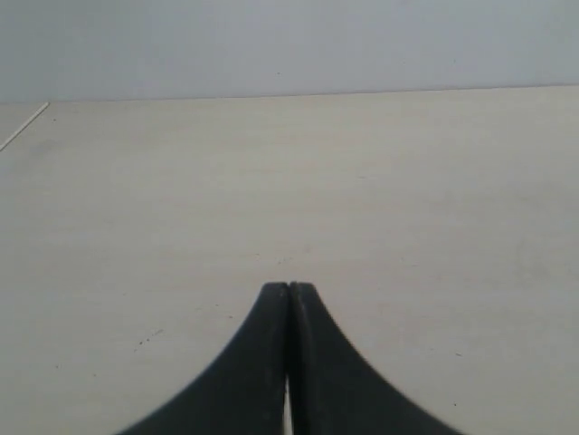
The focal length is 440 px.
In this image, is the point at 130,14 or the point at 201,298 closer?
the point at 201,298

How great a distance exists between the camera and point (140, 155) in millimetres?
539

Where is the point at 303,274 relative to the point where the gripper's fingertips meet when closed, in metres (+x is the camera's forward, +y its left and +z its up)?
(0.248, -0.011, -0.032)

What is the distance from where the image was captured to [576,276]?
352 mm

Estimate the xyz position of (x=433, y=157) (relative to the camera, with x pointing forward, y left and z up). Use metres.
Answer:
(0.505, -0.165, 0.045)

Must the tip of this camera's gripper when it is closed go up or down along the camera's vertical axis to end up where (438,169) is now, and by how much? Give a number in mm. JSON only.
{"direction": "up", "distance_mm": 62}

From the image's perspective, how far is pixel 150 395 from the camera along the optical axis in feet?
0.95

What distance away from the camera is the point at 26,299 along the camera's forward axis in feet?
1.18

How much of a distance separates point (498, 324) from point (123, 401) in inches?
10.18

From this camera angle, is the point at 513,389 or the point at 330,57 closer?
the point at 513,389

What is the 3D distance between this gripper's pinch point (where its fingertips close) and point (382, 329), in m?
0.22

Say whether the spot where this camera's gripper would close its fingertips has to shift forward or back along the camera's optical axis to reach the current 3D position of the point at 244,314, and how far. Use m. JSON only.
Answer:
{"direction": "forward", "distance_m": 0.217}

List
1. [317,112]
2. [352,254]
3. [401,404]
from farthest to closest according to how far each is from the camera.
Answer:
[317,112] → [352,254] → [401,404]

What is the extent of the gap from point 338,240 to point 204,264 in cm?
12.0

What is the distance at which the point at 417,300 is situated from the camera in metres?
0.34

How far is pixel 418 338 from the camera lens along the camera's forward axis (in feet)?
1.02

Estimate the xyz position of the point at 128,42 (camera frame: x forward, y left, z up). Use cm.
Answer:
(61.9, 21.9, 21.3)

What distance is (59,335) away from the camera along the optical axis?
0.33 m

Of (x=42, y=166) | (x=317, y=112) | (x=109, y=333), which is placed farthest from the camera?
(x=317, y=112)

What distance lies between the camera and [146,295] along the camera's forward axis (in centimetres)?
35.7

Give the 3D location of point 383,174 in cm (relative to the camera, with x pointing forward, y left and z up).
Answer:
(48.2, -10.3, 2.5)

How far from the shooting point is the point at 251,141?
21.78 inches

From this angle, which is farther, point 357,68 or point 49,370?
point 357,68

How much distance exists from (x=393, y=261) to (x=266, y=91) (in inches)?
14.76

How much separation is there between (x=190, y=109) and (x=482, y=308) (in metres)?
0.47

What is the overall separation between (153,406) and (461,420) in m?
0.19
